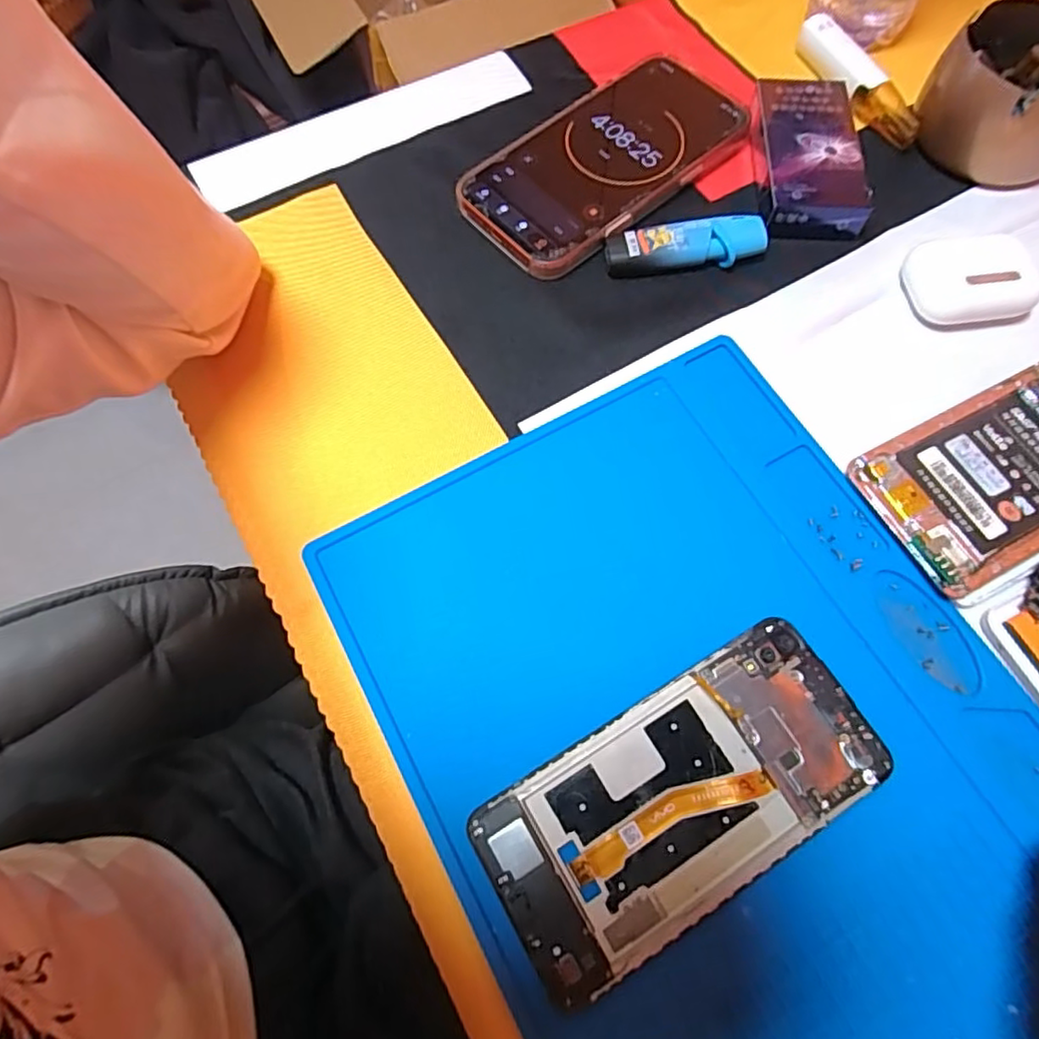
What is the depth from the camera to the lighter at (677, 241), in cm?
32.2
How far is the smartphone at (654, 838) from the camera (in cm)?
22.9
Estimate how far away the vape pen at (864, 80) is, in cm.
36.6
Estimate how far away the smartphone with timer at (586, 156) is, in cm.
34.5
